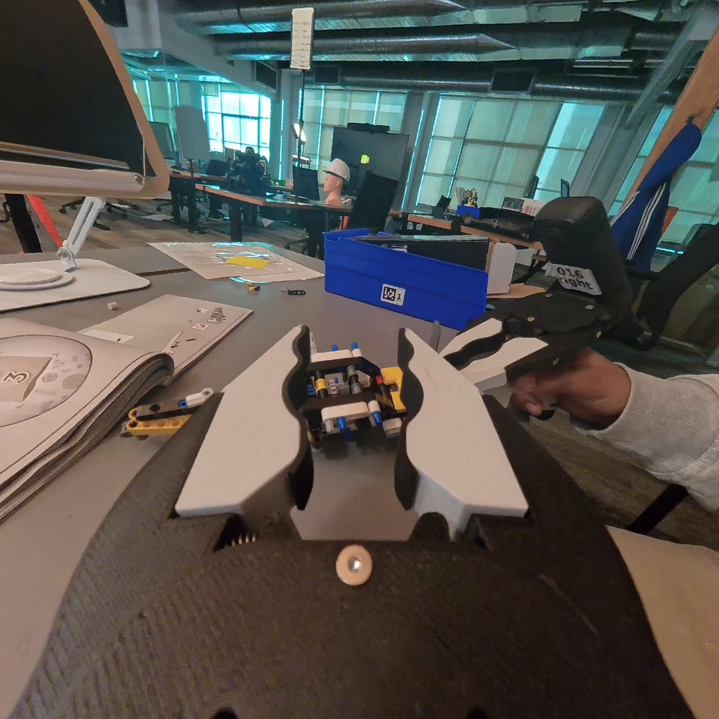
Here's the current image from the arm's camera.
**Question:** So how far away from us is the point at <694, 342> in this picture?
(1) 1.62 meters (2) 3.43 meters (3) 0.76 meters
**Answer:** (2) 3.43 meters

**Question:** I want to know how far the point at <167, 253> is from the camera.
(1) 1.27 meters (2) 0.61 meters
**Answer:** (2) 0.61 meters

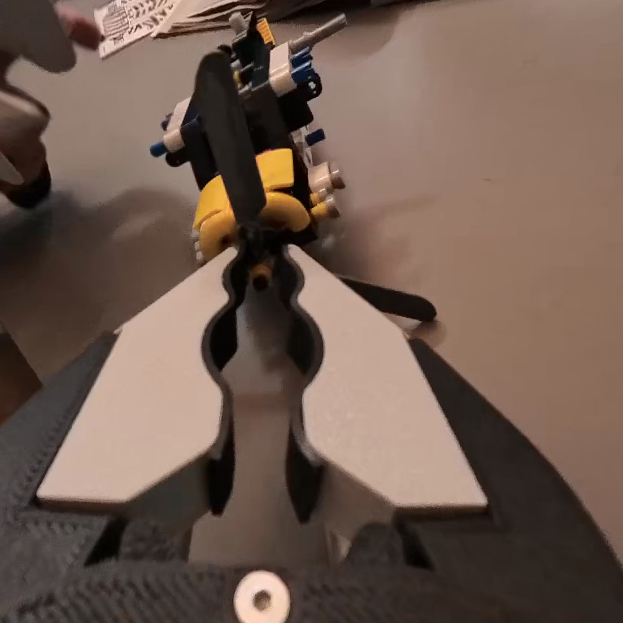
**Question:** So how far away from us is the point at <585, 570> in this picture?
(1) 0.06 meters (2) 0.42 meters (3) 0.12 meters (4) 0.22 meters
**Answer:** (1) 0.06 meters

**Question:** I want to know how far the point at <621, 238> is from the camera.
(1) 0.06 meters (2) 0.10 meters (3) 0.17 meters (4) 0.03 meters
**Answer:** (3) 0.17 meters

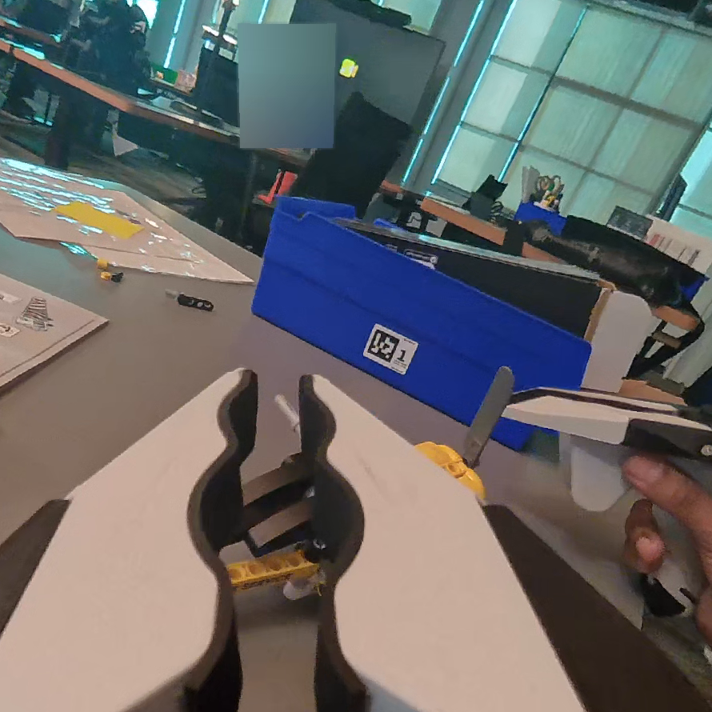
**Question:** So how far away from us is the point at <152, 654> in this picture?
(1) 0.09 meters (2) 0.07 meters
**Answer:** (2) 0.07 meters

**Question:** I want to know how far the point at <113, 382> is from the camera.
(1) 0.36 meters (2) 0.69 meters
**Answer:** (1) 0.36 meters

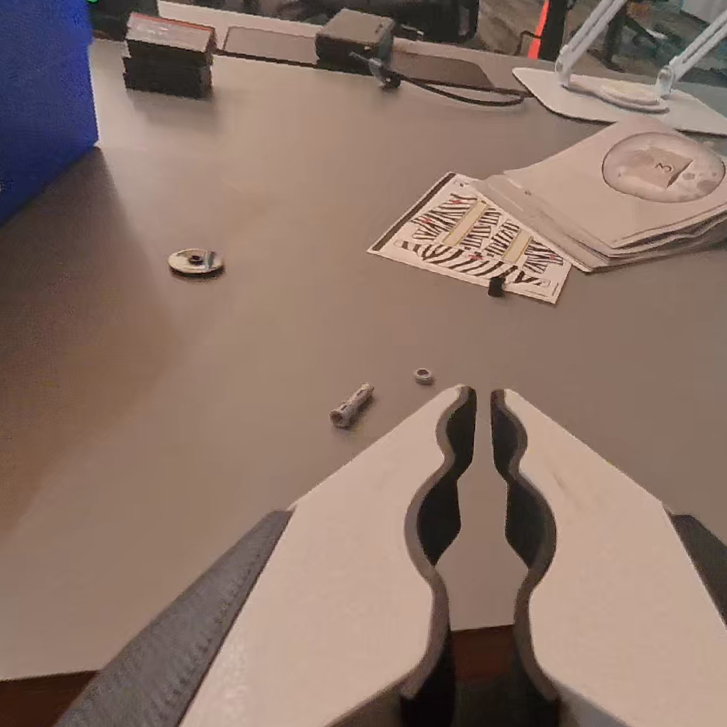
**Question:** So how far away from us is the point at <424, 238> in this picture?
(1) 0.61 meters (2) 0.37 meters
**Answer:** (2) 0.37 meters

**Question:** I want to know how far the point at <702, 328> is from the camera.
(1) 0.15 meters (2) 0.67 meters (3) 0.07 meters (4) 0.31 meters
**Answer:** (4) 0.31 meters

